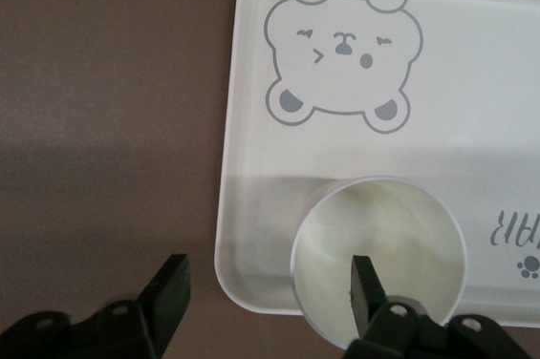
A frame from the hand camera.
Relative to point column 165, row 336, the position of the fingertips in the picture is higher.
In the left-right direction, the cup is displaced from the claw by 0.068 metres to the right.
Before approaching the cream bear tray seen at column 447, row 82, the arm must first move 0.112 metres to the right and 0.095 metres up.
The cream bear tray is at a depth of 0.243 metres.
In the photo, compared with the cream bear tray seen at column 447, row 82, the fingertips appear lower.
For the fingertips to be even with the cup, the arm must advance 0.076 metres.
